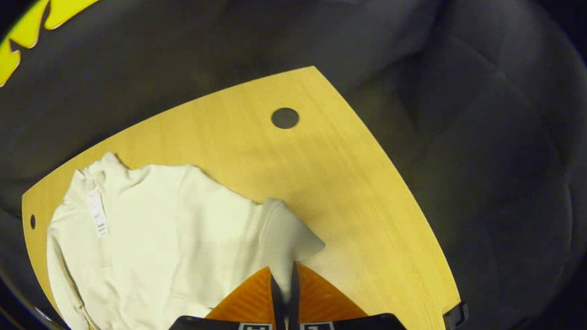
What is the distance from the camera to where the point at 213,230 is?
0.295 metres

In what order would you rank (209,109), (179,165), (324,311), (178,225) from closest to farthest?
(324,311) → (178,225) → (179,165) → (209,109)

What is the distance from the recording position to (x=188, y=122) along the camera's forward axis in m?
0.410

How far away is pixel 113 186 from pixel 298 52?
0.519 metres

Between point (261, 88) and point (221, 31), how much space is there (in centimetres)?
18.2

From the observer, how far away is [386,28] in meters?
0.391

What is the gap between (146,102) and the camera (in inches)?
14.92

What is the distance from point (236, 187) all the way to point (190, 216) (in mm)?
93

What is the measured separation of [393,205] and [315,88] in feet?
1.085

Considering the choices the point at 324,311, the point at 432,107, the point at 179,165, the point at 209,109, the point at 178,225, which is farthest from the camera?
the point at 432,107

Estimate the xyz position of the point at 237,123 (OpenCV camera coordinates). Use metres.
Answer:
(-0.112, -0.095, 0.411)

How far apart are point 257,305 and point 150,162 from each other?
0.391 meters

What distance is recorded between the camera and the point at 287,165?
1.209ft

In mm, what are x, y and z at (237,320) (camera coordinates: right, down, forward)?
(-23, 76, 67)

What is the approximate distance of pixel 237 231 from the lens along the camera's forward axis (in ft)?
0.977

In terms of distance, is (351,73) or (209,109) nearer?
(209,109)

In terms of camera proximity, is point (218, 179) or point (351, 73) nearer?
point (218, 179)

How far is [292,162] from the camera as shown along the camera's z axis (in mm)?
371

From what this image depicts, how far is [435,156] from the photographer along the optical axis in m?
0.574

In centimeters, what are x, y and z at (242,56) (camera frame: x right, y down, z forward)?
(-10.6, -26.0, 39.1)

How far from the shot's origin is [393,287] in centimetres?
26.6

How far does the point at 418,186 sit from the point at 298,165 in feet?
1.822

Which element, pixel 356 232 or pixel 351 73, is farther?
pixel 351 73
